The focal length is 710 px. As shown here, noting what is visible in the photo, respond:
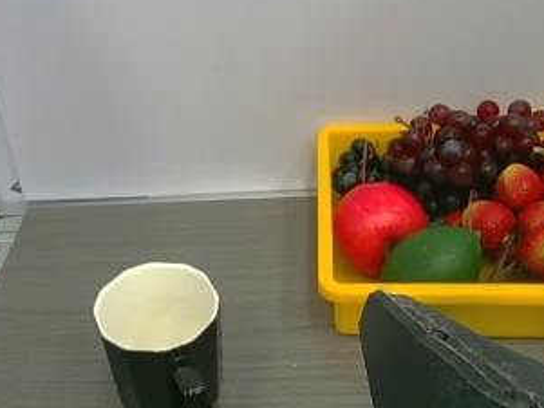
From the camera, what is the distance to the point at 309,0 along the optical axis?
658mm

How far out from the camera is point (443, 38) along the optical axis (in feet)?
2.24

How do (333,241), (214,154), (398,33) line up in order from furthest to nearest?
1. (214,154)
2. (398,33)
3. (333,241)

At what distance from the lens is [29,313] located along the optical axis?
61.4 centimetres

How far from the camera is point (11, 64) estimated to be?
68.3 cm

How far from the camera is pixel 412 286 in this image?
541mm

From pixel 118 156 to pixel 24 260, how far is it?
0.15 meters

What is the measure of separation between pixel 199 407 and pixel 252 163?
0.36m

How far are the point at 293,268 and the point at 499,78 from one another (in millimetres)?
268

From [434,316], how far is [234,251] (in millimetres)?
552

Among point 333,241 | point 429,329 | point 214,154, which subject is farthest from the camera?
point 214,154

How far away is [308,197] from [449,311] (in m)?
0.23

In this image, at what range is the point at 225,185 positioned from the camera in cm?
76.5

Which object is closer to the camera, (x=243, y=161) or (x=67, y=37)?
(x=67, y=37)

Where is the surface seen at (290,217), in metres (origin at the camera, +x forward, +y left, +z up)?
(0.716, -0.017, -0.014)

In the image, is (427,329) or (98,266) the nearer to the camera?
(427,329)

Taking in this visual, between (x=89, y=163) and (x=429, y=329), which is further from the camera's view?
(x=89, y=163)

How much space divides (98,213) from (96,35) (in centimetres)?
18.4

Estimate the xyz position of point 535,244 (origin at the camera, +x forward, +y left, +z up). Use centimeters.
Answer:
(57.6, -20.2, -3.2)

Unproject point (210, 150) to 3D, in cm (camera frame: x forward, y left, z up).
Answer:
(74.3, 6.5, 5.5)

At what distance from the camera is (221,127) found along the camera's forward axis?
2.384ft

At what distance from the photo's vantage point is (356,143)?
711 mm

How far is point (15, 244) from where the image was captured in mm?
697
